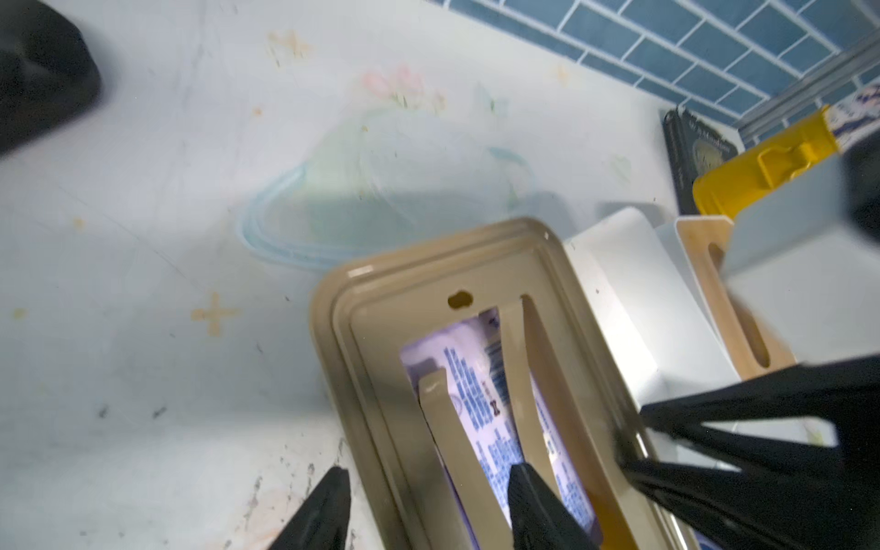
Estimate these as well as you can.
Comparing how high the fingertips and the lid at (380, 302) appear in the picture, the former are lower.
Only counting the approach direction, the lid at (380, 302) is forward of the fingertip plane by 4.5 centimeters.
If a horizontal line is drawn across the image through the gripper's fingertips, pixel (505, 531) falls below it.
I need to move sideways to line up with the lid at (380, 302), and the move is 1.9 centimeters to the left.
